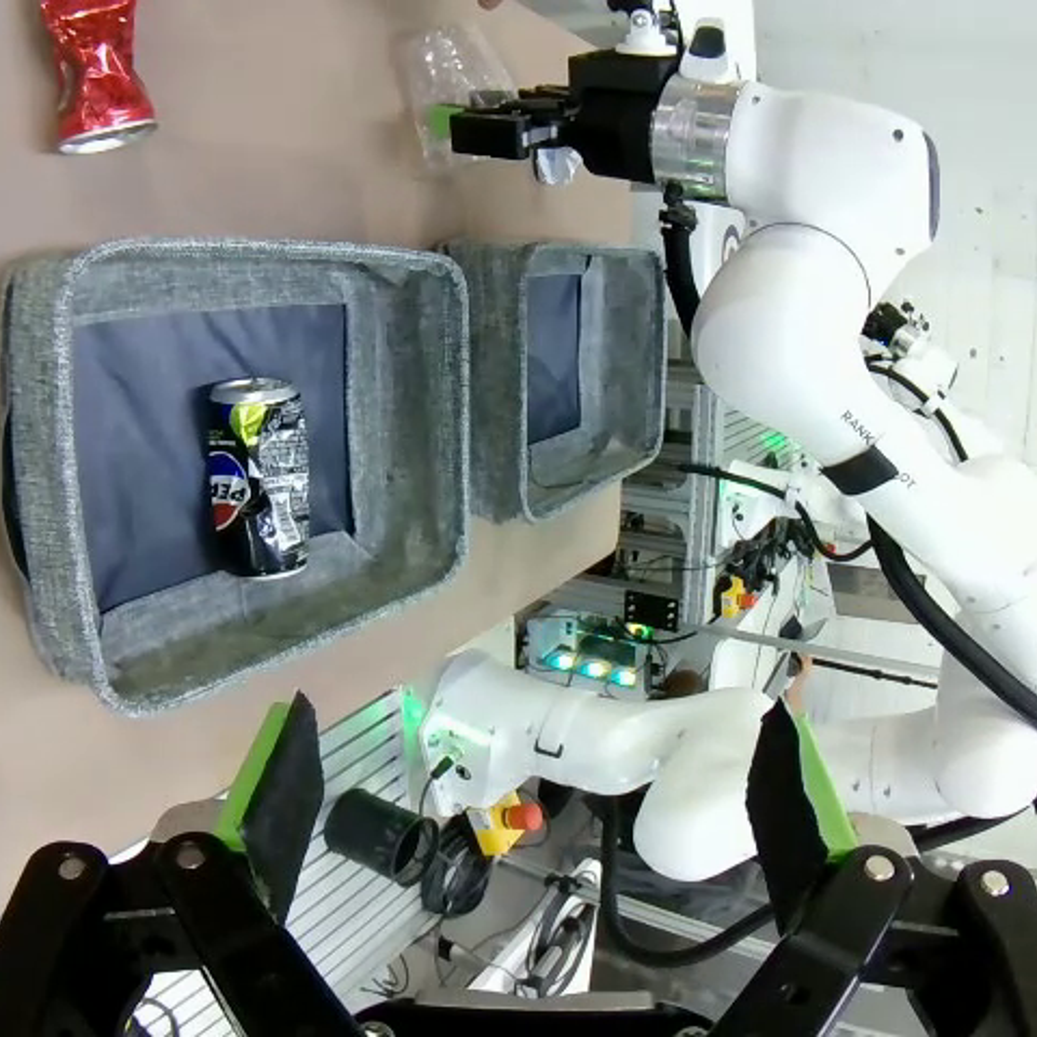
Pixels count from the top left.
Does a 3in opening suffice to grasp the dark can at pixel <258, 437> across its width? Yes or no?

yes

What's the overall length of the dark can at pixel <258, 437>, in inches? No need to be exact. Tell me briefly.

I make the dark can at pixel <258, 437> about 5in.

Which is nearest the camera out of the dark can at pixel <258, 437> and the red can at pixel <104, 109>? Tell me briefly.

The red can is closest.

